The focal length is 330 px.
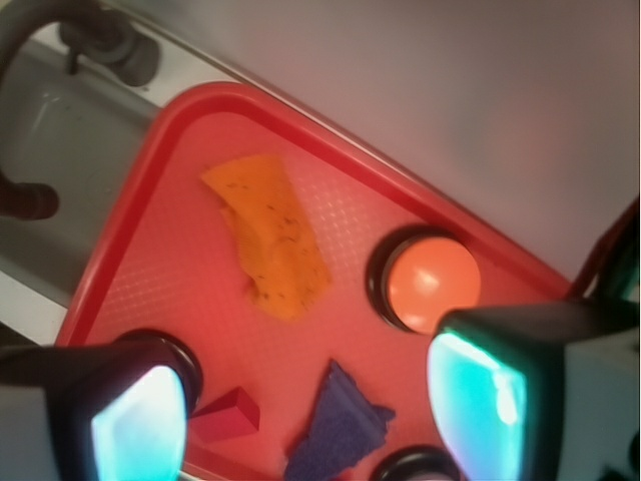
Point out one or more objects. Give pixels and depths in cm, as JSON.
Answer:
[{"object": "orange button", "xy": [432, 284], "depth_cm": 24.2}, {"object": "rag", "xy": [268, 235], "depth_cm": 20.2}]

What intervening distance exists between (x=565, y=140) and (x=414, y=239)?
6.89 inches

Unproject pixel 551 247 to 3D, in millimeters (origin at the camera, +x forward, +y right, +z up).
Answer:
(286, 223, -2)

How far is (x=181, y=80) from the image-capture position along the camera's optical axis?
23.5cm

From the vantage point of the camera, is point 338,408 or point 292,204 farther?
point 338,408

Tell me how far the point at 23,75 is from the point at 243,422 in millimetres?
319

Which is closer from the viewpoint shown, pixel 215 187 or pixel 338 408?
pixel 215 187

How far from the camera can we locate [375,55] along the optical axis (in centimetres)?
24.9

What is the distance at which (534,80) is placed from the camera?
0.265 m

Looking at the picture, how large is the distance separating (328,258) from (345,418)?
0.134 metres

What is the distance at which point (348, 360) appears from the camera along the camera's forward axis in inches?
10.86

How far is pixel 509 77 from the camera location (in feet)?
0.861

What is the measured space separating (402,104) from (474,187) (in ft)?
0.298

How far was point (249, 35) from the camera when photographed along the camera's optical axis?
0.236 metres

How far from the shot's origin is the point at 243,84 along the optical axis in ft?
0.769

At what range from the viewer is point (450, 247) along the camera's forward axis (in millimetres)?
242

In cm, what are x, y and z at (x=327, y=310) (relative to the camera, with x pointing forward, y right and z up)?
(26.8, 1.8, -5.3)
